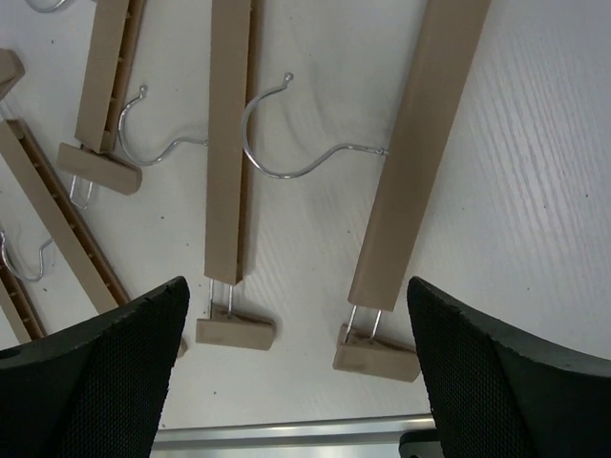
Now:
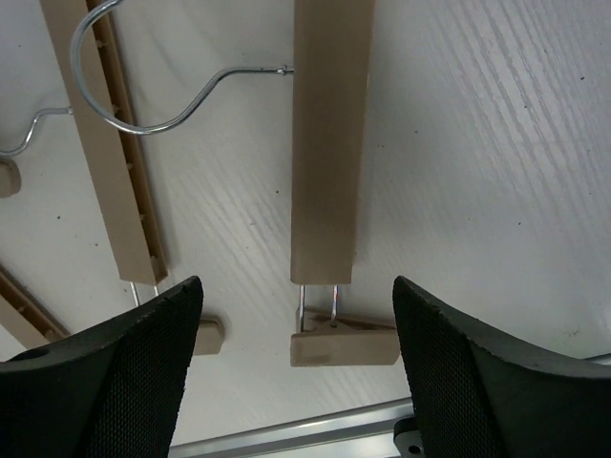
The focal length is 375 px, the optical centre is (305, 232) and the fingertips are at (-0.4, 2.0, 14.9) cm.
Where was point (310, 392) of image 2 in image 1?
[343, 395]
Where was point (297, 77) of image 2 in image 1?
[389, 158]
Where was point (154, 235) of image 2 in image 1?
[242, 246]
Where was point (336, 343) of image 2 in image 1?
[371, 357]
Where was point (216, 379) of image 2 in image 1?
[263, 371]
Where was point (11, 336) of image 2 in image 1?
[92, 304]
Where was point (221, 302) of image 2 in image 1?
[278, 309]
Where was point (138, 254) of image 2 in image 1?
[228, 258]
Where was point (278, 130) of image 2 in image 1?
[364, 191]
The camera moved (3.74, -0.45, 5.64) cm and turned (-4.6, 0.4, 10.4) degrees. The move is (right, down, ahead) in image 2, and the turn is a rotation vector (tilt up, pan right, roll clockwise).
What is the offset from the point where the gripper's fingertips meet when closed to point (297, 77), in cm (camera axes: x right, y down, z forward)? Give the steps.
Same point in image 1: (389, 158)
Lens distortion: small
Corrected for the turn = (389, 158) rotated by (4.6, -0.4, -10.4) degrees = (370, 112)
Parallax in x = 370 - 297 = 73 px
Pixels from centre = 370 - 305 = 65 px
Depth = (focal length * move right - pixels from centre * move ahead) / parallax = (375 * 3.74 - 65 * 5.64) / 73 = (1402.5 - 366.6) / 73 = 1035.9 / 73 = 14.2 cm
Right of the camera = (x - centre x) * depth / focal length = (297 - 305) * 14.2 / 375 = -0.3 cm
Down from the camera = (y - centre y) * depth / focal length = (77 - 232) * 14.2 / 375 = -5.9 cm
From the fingertips = (right, down, depth) - fingertips = (-0.3, -5.9, 14.2) - (-0.4, 2.0, 14.9) = (0.1, -7.9, -0.7) cm
Between the fingers? no
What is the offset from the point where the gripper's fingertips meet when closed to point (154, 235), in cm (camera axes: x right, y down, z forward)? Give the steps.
Same point in image 1: (242, 246)
Lens distortion: small
Corrected for the turn = (242, 246) rotated by (4.6, -0.4, -10.4) degrees = (240, 227)
Parallax in x = 240 - 154 = 86 px
Pixels from centre = 240 - 305 = -65 px
Depth = (focal length * move right - pixels from centre * move ahead) / parallax = (375 * 3.74 - (-65) * 5.64) / 86 = (1402.5 - (-366.6)) / 86 = 1769.1 / 86 = 20.6 cm
Right of the camera = (x - centre x) * depth / focal length = (154 - 305) * 20.6 / 375 = -8.3 cm
Down from the camera = (y - centre y) * depth / focal length = (235 - 232) * 20.6 / 375 = 0.2 cm
From the fingertips = (right, down, depth) - fingertips = (-8.3, 0.2, 20.6) - (-0.4, 2.0, 14.9) = (-7.9, -1.8, 5.7) cm
Between the fingers? no
